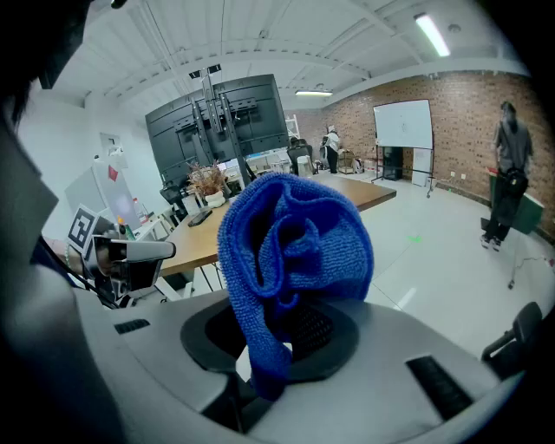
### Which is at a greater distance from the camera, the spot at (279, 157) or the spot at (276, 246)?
I'd go with the spot at (279, 157).

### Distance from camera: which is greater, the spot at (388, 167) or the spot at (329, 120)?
The spot at (329, 120) lies farther out.

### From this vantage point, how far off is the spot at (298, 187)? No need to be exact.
About 7cm.

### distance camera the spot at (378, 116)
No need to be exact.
That's 189cm.

